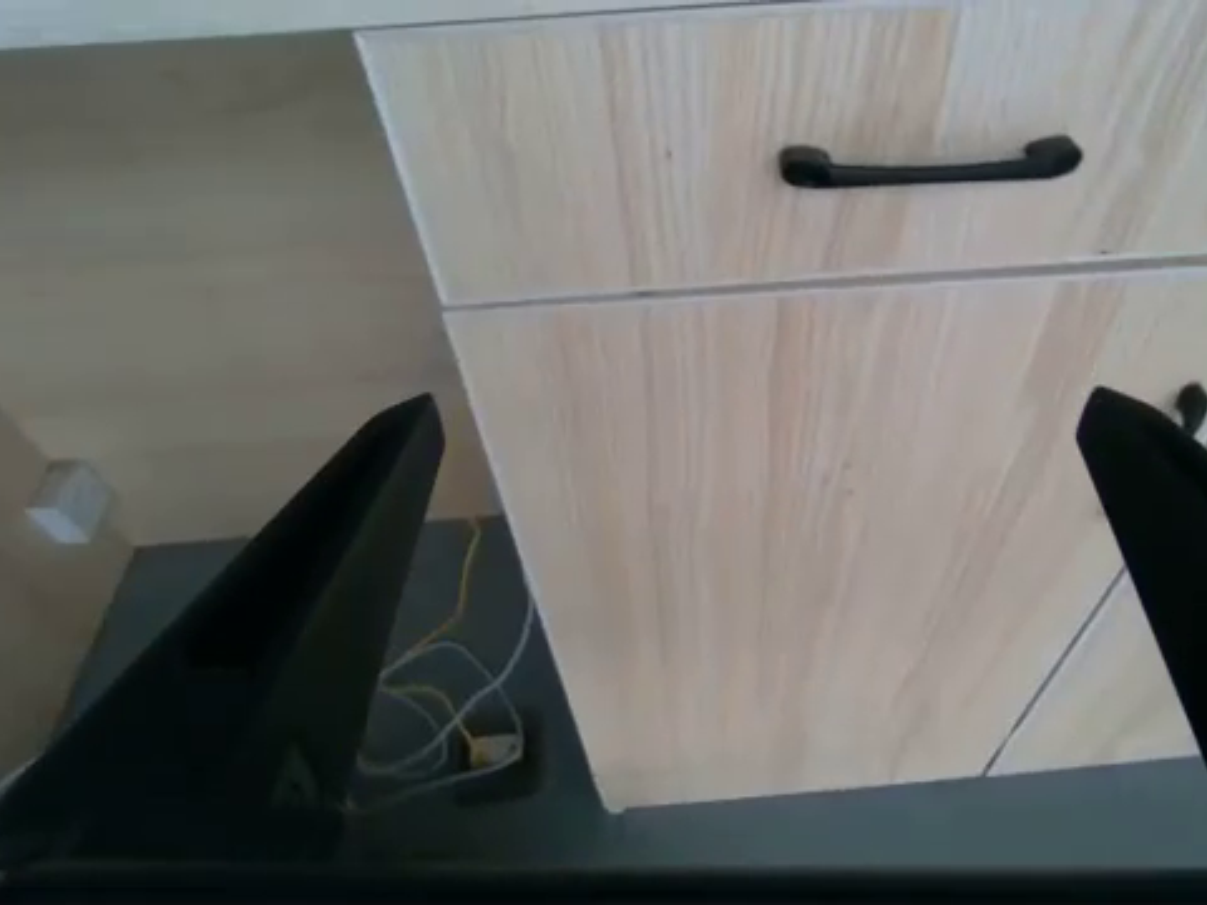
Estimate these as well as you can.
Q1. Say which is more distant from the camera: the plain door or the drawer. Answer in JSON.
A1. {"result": "plain door"}

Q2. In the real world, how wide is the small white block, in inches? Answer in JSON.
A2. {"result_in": 4.4}

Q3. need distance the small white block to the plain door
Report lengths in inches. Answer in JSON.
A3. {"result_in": 45.4}

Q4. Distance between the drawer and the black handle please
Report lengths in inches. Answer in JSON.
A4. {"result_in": 4.8}

